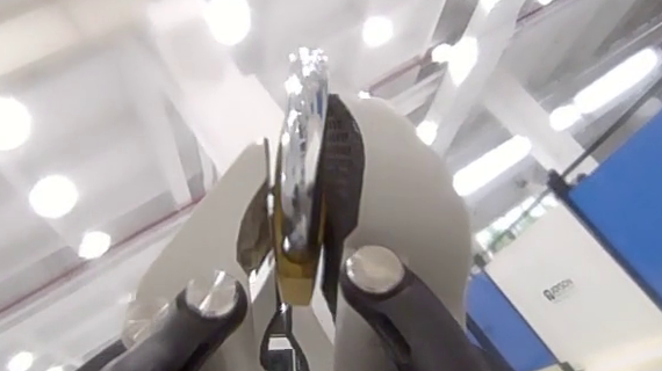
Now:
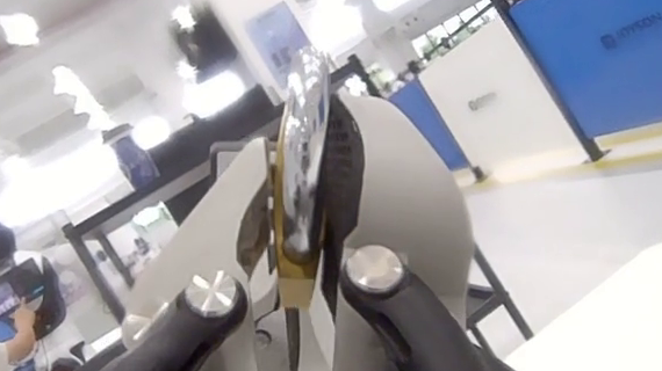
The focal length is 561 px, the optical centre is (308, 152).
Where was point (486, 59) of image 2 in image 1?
[554, 245]
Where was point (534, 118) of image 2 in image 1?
[618, 305]
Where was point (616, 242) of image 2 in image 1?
out of view
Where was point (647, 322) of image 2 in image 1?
out of view
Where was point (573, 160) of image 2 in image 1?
out of view
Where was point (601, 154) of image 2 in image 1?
out of view
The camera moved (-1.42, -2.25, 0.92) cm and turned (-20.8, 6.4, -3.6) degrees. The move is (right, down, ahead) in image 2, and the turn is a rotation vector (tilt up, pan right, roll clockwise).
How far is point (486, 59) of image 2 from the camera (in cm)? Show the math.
In image 1: (554, 245)
Lens distortion: small
With the camera's turn undone = (554, 245) rotated by (20.8, -6.4, 3.6) degrees = (483, 52)
Shift in y = 52 - 59 = -7 px, too small to triangulate
Depth ≈ 380.6 cm
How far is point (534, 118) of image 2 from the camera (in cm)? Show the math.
In image 1: (618, 305)
Lens distortion: too large to triangulate
Depth ≈ 370.4 cm
